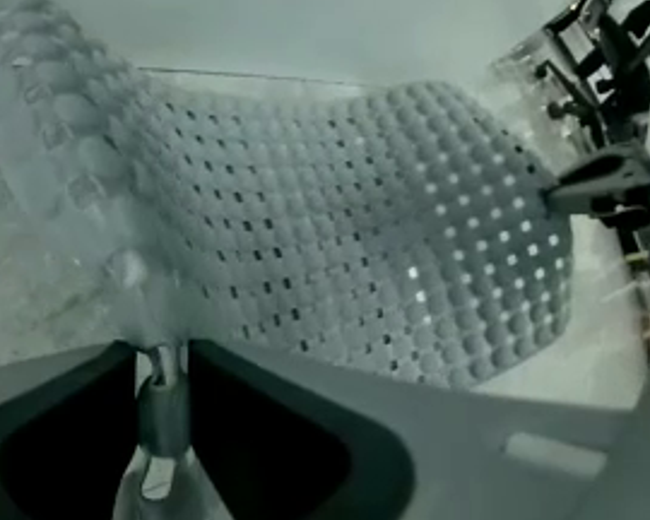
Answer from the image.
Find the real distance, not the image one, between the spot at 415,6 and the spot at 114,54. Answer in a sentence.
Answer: The Euclidean distance from the spot at 415,6 to the spot at 114,54 measures 34.6 centimeters.
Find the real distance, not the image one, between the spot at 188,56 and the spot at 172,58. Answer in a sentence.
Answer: The Euclidean distance from the spot at 188,56 to the spot at 172,58 measures 1.8 centimeters.
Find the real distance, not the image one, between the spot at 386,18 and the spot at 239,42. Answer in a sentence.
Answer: The Euclidean distance from the spot at 386,18 to the spot at 239,42 measures 18.3 centimeters.
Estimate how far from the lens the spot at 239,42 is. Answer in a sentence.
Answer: The spot at 239,42 appears at a camera distance of 31.0 centimeters.
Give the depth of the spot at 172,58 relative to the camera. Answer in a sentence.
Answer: Relative to the camera, the spot at 172,58 sits at a depth of 28.7 centimeters.
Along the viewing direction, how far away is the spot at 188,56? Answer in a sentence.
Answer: In this image, the depth of the spot at 188,56 is roughly 29.5 centimeters.
